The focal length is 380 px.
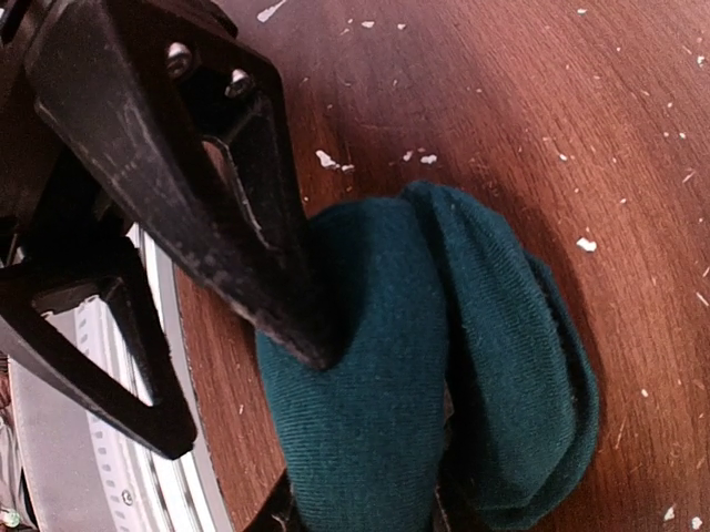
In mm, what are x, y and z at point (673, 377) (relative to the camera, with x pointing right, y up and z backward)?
(75, -27, -66)

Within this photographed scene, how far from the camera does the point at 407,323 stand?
6.9 cm

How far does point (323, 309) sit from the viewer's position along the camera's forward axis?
0.227 feet

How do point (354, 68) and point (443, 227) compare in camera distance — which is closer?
point (443, 227)

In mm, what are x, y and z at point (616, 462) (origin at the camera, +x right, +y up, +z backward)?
(63, -49, -69)

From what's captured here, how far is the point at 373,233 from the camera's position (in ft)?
0.256

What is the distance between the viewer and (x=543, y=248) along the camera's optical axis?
0.086 meters

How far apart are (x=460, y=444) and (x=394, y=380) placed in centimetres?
2.8

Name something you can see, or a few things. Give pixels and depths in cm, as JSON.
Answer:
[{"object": "dark teal sock", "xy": [444, 367], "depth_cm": 7.3}]

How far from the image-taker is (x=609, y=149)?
79 mm

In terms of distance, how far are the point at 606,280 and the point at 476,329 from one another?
36mm

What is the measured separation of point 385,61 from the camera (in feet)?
0.381

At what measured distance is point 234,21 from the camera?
0.169 meters

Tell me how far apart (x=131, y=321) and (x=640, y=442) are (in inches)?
5.80

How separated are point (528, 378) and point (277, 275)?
0.177 feet

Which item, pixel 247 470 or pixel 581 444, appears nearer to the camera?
pixel 581 444

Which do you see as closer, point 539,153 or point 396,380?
point 396,380

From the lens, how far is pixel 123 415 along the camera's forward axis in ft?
0.261
